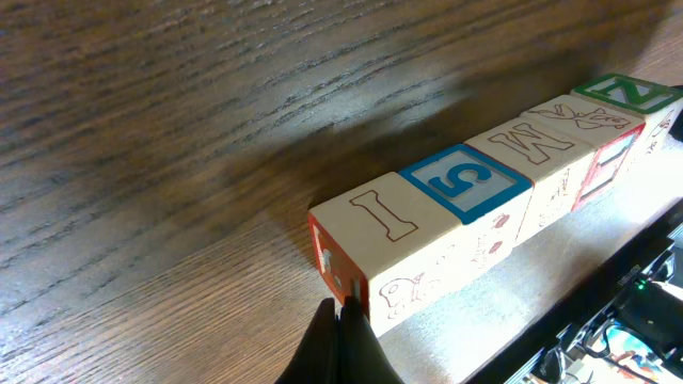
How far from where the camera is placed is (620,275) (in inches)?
16.11

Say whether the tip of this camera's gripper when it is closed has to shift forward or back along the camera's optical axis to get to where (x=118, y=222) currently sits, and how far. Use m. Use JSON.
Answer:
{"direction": "back", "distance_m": 0.025}

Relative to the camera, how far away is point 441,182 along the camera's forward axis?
4.04 inches

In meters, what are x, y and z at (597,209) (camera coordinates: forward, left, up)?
(0.265, -0.197, -0.013)

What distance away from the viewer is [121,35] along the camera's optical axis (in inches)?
2.17

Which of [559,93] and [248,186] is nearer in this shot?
[248,186]

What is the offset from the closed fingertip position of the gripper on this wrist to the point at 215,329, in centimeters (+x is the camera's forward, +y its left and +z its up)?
(0.7, 3.7, -0.7)

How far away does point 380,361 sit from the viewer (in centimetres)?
6.2

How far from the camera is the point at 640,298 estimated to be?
0.401 m

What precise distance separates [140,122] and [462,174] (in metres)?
0.085

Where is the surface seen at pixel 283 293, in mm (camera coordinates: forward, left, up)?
(111, 19, -32)

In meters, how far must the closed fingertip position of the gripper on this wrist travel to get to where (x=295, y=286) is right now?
0.023

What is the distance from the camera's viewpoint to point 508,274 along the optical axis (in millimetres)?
229

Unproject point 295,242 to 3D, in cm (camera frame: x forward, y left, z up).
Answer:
(10.2, 1.4, -1.5)

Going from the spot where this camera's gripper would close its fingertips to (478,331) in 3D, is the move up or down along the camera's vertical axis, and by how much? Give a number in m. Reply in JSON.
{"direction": "down", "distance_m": 0.071}

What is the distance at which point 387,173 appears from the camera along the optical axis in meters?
0.107

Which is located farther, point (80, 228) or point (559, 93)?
point (559, 93)

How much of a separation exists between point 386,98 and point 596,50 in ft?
0.354

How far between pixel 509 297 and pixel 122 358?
250mm

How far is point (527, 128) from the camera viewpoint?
0.405 feet

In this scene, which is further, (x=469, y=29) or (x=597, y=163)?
(x=597, y=163)

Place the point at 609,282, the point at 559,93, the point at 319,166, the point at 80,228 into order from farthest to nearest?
the point at 609,282
the point at 559,93
the point at 319,166
the point at 80,228

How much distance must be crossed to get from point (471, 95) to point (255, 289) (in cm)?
9.1

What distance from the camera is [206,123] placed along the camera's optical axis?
0.229 feet

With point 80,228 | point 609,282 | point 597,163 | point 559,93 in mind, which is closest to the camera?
point 80,228

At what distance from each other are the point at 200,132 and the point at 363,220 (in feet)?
0.148

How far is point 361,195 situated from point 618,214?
1.089 ft
